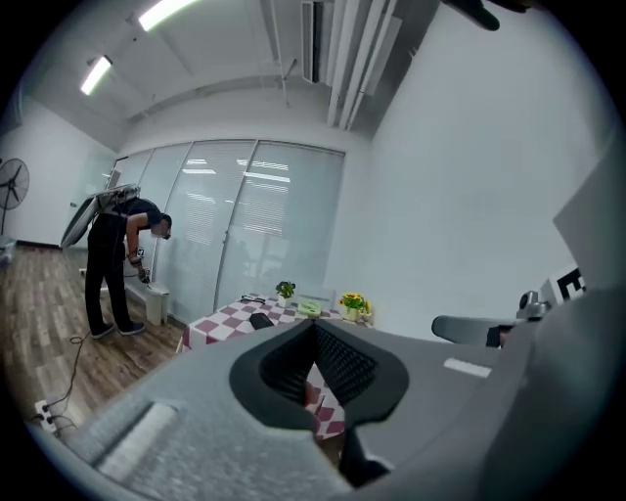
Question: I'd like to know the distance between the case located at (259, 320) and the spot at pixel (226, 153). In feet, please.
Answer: 6.5 ft

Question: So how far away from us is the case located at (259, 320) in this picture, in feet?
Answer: 1.7 ft

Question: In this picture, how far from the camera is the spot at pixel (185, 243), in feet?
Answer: 4.6 ft

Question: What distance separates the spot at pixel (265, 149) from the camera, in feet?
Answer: 5.0 ft

